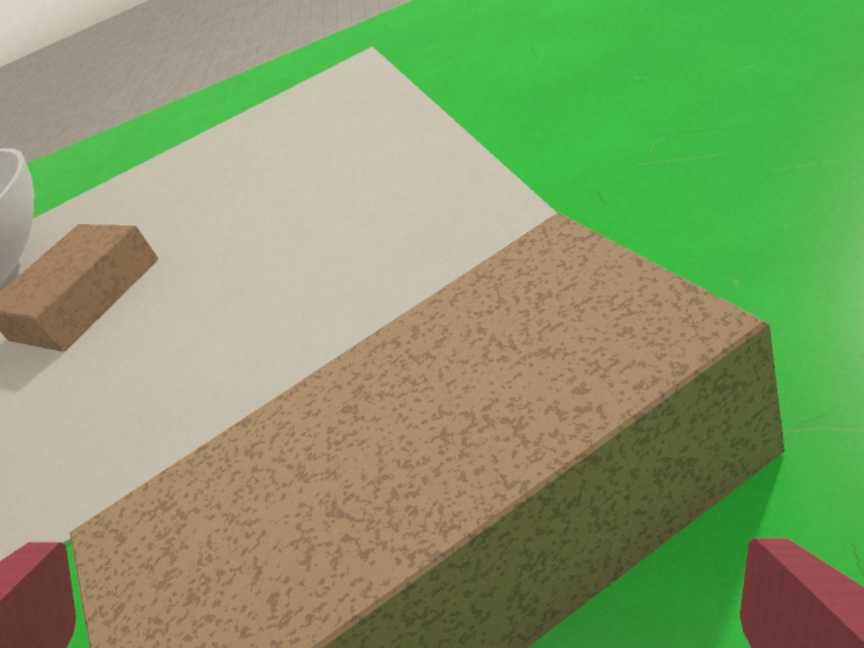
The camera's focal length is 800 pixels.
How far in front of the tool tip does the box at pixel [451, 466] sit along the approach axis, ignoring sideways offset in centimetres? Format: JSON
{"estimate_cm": 4.3}
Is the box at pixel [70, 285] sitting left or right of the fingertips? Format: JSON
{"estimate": "left"}
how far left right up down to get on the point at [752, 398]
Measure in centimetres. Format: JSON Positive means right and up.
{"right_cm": 7.2, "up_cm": 0.7}
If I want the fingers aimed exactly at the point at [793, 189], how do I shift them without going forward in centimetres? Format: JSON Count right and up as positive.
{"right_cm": 12.0, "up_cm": 4.0}
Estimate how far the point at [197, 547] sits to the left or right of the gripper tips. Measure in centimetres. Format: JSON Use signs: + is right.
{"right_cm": -4.4}
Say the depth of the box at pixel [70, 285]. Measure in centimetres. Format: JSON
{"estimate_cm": 33.9}
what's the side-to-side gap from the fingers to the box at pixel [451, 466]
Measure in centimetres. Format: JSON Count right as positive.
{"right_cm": 0.9}
